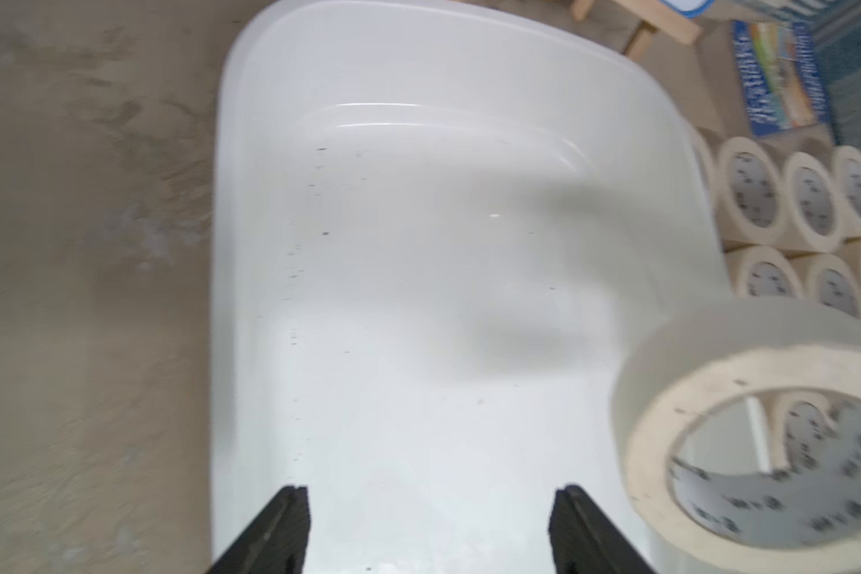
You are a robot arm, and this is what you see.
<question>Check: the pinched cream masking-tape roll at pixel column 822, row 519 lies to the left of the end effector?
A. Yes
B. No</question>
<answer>B</answer>
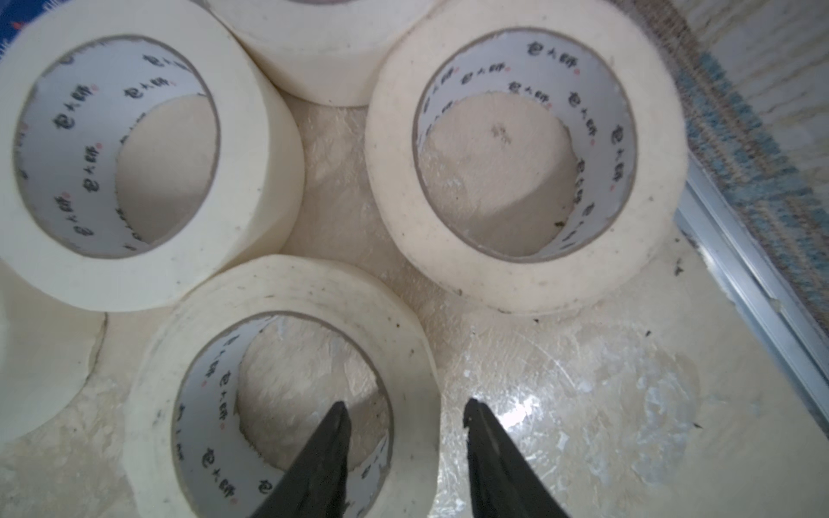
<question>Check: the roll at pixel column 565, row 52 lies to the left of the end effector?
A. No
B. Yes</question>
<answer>A</answer>
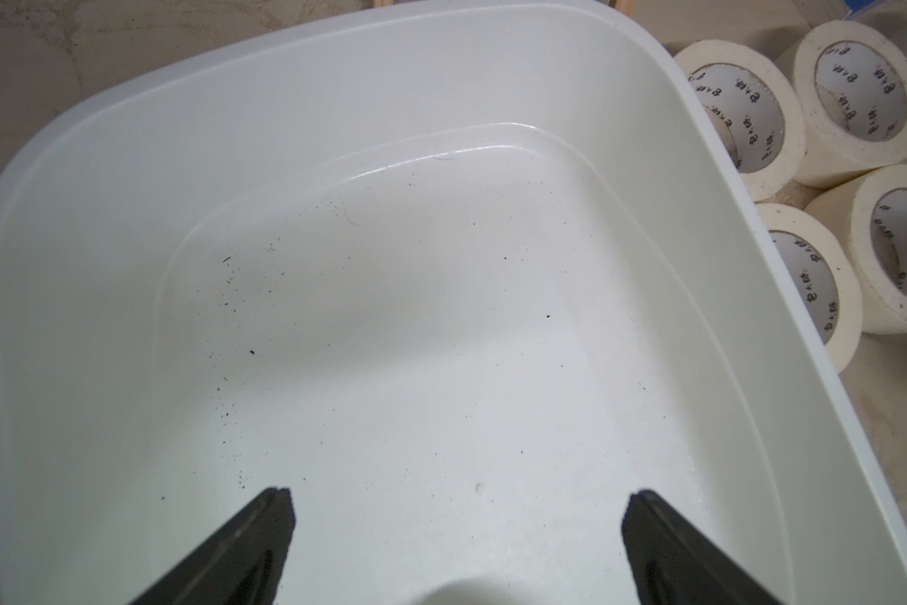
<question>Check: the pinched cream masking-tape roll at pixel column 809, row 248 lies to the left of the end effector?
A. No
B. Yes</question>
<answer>A</answer>
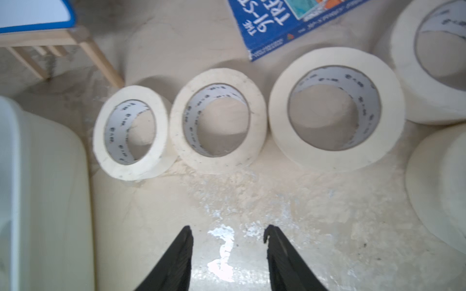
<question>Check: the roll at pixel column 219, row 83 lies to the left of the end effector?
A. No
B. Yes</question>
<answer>B</answer>
